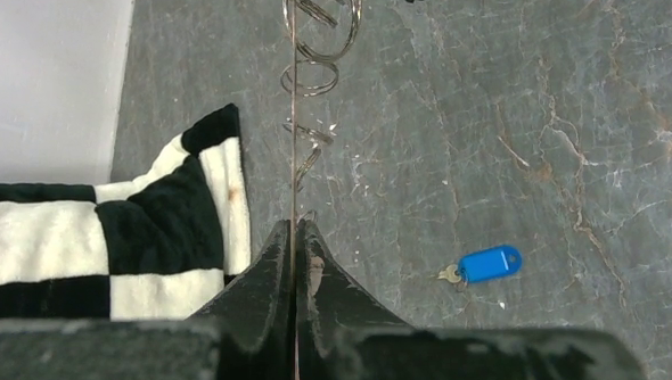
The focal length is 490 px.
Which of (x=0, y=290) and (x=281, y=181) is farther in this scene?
(x=281, y=181)

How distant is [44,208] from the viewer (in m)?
0.46

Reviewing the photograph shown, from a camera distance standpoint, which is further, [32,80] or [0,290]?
[32,80]

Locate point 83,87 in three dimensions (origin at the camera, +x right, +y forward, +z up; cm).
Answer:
(-36.2, 67.3, 14.7)

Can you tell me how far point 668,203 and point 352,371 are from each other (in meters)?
0.38

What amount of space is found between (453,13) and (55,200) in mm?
444

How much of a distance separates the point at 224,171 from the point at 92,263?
0.17 metres

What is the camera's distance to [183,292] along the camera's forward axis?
0.46 metres

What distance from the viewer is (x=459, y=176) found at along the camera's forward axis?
416 mm

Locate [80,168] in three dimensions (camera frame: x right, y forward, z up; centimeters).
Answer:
(-36.6, 67.7, 3.0)

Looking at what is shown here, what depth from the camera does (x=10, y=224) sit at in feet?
1.41

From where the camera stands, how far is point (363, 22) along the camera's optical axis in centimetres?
48.0

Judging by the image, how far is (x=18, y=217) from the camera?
1.434 feet

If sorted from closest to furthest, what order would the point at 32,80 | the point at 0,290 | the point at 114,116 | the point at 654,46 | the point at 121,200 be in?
the point at 654,46 < the point at 0,290 < the point at 121,200 < the point at 32,80 < the point at 114,116

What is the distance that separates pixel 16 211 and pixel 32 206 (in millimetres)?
18

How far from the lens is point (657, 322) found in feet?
1.11

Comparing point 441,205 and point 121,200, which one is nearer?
point 441,205

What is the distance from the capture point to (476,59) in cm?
41.7

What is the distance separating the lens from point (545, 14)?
392 millimetres

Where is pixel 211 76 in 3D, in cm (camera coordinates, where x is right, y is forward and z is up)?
(-15.3, 58.9, 13.9)

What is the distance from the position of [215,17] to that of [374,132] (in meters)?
0.28

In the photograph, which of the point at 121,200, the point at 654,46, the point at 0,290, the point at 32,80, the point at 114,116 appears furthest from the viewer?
the point at 114,116

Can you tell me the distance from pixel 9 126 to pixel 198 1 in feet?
0.96
